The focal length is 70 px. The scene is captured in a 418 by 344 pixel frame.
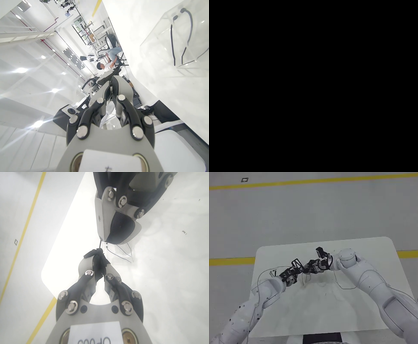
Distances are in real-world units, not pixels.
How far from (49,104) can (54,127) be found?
3.755ft

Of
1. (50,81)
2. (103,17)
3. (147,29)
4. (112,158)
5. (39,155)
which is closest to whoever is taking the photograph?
(112,158)

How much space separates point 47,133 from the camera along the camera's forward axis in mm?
3279

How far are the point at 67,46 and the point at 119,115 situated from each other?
22.086 ft

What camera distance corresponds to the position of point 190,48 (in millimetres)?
119

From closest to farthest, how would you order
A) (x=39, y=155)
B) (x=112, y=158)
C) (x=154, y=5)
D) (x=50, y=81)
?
(x=112, y=158), (x=154, y=5), (x=39, y=155), (x=50, y=81)

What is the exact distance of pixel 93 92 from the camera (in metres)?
0.202

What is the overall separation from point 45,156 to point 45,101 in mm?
2242

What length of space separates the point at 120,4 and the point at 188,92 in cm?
31.2

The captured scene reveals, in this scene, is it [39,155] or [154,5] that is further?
[39,155]

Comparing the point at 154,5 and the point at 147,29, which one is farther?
the point at 147,29

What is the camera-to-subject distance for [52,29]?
4860 mm

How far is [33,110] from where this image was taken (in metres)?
3.163

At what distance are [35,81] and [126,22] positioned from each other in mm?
5106

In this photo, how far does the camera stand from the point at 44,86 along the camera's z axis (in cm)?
383.2

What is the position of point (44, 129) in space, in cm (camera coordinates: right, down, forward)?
(-295.9, 220.3, 325.9)

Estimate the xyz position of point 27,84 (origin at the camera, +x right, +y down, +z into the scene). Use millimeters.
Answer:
(-3853, 182, 3375)

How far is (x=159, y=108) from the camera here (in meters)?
0.861

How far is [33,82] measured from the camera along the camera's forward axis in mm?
3569

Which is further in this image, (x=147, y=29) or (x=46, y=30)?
(x=46, y=30)

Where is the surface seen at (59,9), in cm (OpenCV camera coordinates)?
(-315.2, -436.5, 442.9)

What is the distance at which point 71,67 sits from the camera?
5.717m

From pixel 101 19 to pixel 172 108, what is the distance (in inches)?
142.48
